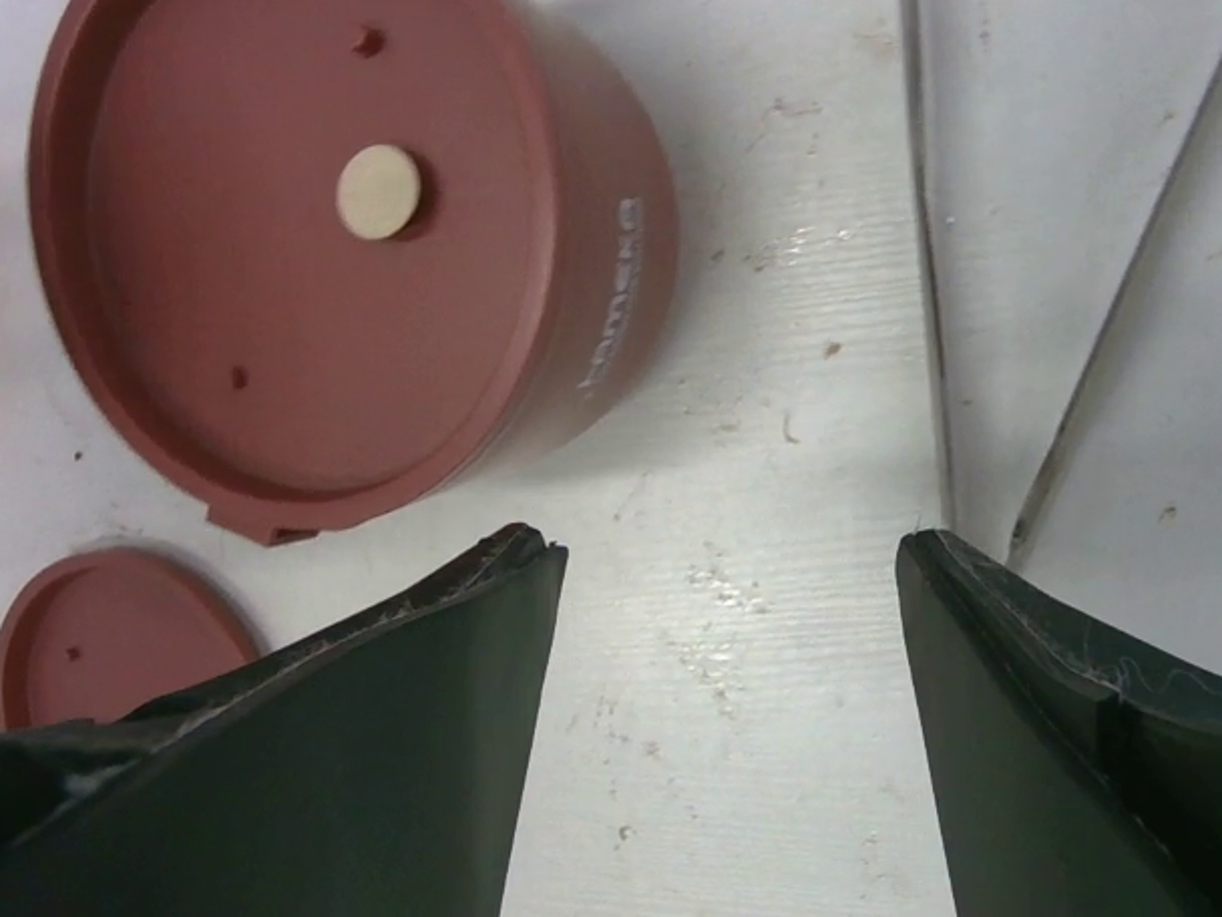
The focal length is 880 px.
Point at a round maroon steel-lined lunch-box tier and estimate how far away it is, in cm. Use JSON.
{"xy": [354, 198], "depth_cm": 19.6}
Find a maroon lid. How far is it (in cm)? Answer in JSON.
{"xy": [123, 630], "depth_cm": 35.7}
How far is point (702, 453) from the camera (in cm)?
28.1
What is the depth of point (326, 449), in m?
0.21
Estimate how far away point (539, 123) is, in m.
0.18
